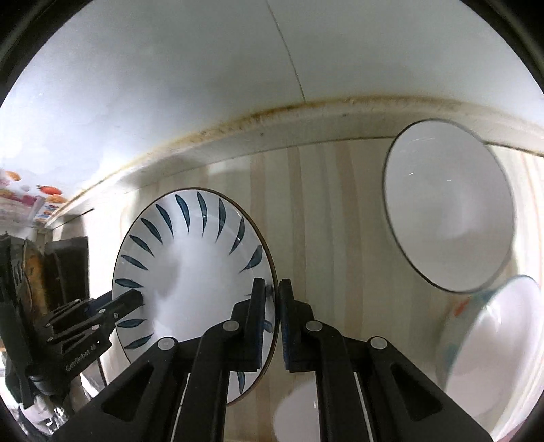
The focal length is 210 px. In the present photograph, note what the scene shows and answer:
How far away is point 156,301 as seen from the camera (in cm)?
18.5

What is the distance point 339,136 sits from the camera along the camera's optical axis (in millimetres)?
193

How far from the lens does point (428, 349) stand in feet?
0.440

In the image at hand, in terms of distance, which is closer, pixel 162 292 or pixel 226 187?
pixel 162 292

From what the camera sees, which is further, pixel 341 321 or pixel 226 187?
pixel 226 187

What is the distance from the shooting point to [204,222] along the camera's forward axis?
0.172m

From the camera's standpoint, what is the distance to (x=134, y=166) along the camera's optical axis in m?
0.234

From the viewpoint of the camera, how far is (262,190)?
0.212 metres

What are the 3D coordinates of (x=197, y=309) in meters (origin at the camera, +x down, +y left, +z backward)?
(0.070, 0.065, -0.171)

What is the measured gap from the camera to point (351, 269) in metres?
0.174

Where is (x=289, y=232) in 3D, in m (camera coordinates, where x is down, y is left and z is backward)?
(0.002, -0.018, -0.196)

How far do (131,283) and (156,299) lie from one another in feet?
0.113

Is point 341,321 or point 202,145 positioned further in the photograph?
point 202,145

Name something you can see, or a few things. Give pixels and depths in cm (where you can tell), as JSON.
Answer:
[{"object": "plain white bowl", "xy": [449, 207]}, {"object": "white dish", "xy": [299, 408], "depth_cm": 16.2}]

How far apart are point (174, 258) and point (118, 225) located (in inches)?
7.91

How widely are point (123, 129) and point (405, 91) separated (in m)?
0.277

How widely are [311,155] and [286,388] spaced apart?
0.240m

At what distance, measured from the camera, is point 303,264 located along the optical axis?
0.616ft
